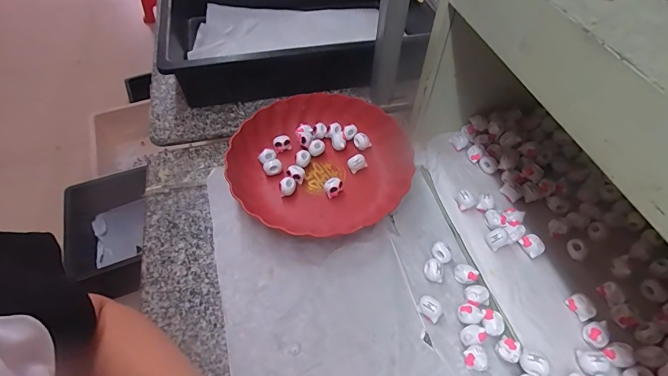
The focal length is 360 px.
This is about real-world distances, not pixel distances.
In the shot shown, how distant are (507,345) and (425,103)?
0.30m

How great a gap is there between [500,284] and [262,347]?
0.900 feet

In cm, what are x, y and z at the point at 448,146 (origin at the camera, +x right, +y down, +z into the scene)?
(16.6, -6.0, 52.5)

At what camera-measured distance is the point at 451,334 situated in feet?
1.30

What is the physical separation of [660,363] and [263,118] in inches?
21.03

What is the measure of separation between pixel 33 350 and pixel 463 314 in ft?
1.19

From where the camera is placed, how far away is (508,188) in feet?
1.58

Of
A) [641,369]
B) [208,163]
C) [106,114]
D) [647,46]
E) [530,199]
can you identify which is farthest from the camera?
[106,114]

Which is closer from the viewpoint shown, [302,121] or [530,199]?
[530,199]

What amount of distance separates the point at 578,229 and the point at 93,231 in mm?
1403

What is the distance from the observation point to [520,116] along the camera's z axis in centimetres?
53.2

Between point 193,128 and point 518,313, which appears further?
point 193,128

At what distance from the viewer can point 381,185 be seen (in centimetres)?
50.1

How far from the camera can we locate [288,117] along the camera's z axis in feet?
1.83

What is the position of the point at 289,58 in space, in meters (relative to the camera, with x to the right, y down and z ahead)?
(-0.067, -0.195, 0.547)

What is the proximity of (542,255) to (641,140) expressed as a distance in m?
0.26

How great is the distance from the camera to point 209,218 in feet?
1.57

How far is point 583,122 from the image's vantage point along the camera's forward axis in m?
0.25

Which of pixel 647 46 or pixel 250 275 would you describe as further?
pixel 250 275

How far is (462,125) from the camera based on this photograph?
53.3cm

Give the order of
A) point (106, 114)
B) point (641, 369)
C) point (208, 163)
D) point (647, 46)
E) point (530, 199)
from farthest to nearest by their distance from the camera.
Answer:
point (106, 114)
point (208, 163)
point (530, 199)
point (641, 369)
point (647, 46)

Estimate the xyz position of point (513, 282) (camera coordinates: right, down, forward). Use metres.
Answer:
(0.206, 0.108, 0.416)

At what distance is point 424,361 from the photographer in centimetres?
37.8
